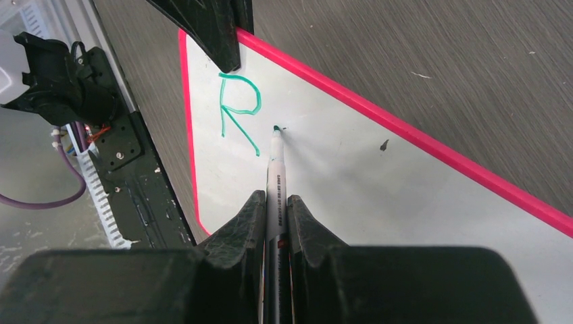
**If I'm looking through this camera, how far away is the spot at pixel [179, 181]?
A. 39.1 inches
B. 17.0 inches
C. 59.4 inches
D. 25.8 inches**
B. 17.0 inches

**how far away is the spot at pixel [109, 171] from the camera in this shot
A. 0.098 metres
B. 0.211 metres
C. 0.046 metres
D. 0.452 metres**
D. 0.452 metres

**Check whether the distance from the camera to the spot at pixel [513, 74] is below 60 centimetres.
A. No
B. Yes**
B. Yes

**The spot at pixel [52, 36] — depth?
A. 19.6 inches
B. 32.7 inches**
A. 19.6 inches

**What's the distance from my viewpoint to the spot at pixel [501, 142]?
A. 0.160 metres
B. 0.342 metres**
B. 0.342 metres

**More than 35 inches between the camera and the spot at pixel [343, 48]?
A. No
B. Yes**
A. No

